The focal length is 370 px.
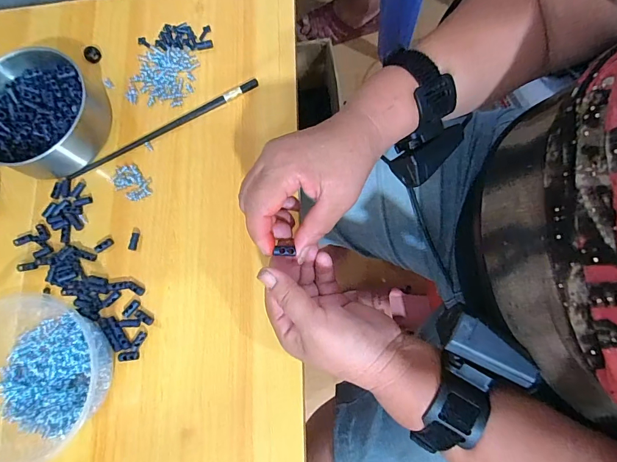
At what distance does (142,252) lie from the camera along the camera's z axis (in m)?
0.380

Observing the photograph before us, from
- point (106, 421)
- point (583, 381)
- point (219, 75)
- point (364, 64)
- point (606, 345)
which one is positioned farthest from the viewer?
point (364, 64)

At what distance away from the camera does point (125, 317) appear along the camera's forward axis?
36.2 cm

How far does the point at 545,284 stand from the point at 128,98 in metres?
0.443

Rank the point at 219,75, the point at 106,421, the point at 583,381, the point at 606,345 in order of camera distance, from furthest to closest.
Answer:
the point at 219,75
the point at 106,421
the point at 583,381
the point at 606,345

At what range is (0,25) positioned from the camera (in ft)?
1.485

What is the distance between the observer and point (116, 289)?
14.56 inches

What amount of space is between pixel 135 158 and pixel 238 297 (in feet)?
0.628

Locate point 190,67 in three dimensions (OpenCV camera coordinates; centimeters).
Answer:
(-13.3, -18.4, 42.6)

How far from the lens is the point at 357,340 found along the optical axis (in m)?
0.249

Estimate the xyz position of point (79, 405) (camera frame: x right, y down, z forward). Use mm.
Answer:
(-207, 158, 333)

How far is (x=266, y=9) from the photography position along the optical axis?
439 millimetres

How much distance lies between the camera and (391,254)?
473 millimetres

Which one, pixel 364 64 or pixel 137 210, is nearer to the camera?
pixel 137 210

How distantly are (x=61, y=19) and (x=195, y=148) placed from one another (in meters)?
0.247

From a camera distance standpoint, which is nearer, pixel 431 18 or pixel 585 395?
pixel 585 395

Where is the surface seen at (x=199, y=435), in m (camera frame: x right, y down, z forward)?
(-0.100, 0.188, 0.336)

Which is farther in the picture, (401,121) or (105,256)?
(105,256)

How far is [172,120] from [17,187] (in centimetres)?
18.2

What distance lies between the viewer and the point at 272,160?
25.7 centimetres

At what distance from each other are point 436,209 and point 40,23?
1.701 ft

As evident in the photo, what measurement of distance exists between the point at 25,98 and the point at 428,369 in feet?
1.575

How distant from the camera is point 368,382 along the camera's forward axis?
0.821 feet
